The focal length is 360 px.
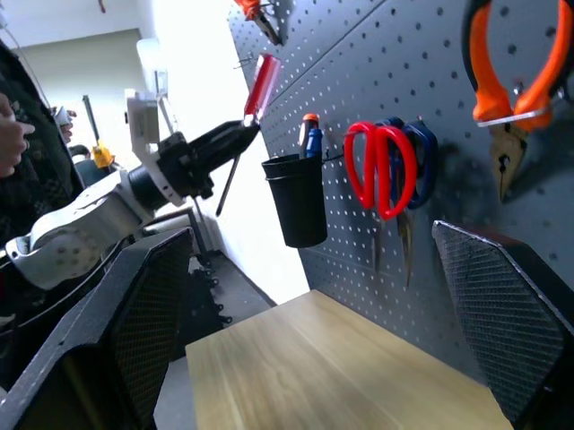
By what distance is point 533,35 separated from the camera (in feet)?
0.670

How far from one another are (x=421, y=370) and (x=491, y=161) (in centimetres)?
27.2

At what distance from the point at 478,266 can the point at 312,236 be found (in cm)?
40.3

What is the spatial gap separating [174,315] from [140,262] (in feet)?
0.060

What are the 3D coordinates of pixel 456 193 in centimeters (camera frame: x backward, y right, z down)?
(-31.0, 15.5, -1.8)

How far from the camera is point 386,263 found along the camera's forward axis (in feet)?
1.543

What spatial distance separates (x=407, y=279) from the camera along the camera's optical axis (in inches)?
17.10

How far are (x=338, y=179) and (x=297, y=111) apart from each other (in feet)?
0.451

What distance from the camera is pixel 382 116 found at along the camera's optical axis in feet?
1.205

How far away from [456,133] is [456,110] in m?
0.019

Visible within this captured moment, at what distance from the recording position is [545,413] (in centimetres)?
6.5

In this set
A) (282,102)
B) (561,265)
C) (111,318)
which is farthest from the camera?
(282,102)

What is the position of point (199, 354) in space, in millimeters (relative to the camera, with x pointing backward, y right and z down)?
(-659, -152, 262)

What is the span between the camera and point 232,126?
0.361 m

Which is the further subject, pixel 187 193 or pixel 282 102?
pixel 282 102

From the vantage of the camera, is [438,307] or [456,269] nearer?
[456,269]

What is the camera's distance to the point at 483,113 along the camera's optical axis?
8.26 inches

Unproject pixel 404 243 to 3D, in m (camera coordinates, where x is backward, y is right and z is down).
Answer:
(-0.394, 0.139, 0.032)

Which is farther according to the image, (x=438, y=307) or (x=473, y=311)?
(x=438, y=307)

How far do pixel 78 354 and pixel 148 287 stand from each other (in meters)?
0.017

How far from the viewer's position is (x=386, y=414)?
0.370 metres

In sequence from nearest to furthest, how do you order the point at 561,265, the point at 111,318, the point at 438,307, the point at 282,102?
the point at 111,318, the point at 561,265, the point at 438,307, the point at 282,102

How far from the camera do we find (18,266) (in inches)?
12.75
